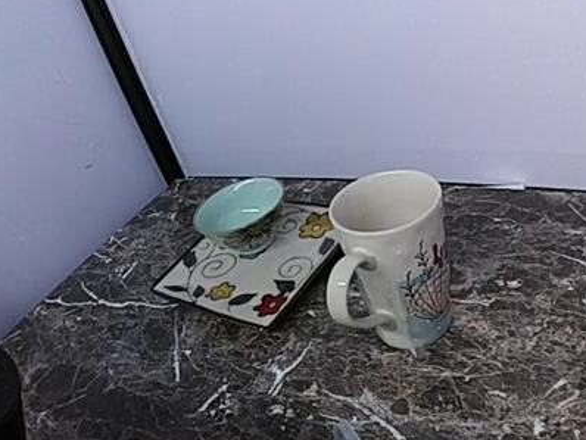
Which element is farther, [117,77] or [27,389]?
[117,77]

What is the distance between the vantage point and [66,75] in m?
0.801

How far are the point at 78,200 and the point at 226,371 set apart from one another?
503mm

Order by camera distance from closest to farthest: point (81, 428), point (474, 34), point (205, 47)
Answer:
point (81, 428), point (474, 34), point (205, 47)

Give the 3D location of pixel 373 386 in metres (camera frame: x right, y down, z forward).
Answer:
(0.070, 0.143, 0.416)

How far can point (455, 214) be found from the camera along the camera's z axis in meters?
0.586

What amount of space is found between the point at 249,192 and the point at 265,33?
0.772 ft

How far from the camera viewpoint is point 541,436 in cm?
32.0

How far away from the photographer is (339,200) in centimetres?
42.1

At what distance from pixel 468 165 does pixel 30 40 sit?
719 mm

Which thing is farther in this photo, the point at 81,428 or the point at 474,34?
the point at 474,34

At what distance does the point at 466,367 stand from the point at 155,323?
369 millimetres

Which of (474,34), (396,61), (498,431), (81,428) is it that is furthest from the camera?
(396,61)

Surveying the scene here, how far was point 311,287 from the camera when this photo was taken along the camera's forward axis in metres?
0.555

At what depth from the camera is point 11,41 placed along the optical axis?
70.7 centimetres

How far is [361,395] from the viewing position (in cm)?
41.3

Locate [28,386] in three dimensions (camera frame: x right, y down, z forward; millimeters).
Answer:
(-336, 209, 557)

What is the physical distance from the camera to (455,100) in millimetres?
602

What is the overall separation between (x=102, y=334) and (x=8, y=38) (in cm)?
50.8

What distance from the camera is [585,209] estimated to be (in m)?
0.512

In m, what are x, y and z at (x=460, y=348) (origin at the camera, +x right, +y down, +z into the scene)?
(0.148, 0.112, 0.418)

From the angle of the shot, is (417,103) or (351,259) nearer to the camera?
(351,259)

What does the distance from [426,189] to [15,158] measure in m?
0.654
